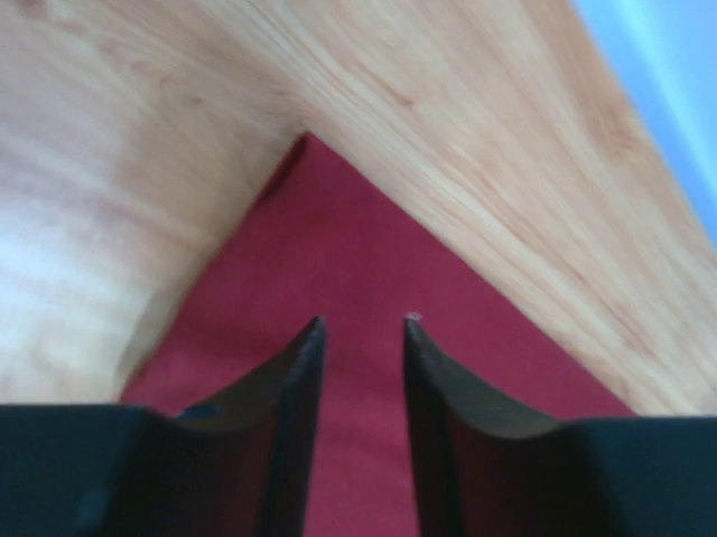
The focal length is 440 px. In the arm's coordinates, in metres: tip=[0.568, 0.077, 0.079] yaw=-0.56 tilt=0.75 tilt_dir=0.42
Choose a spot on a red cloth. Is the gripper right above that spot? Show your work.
Red cloth: pixel (322, 246)
Going straight down, the gripper lands at: (312, 292)
Offset right in the picture ≈ 0.005 m
Offset up in the picture ≈ 0.021 m
Picture right, in the arm's axes = (cos(yaw), sin(yaw)) = (cos(-0.56), sin(-0.56)) = (0.847, -0.531)
Picture up, in the arm's axes = (-sin(yaw), cos(yaw)) = (0.531, 0.847)
Move = offset right × picture right + offset up × picture up = 0.005 × (0.847, -0.531) + 0.021 × (0.531, 0.847) = (0.015, 0.015) m
Target = tip + move = (0.568, 0.077) + (0.015, 0.015) = (0.583, 0.092) m
Length of the move = √(0.015² + 0.015²) = 0.021 m
Lined up (within 0.02 m)? 0.021 ≥ 0.02, so no
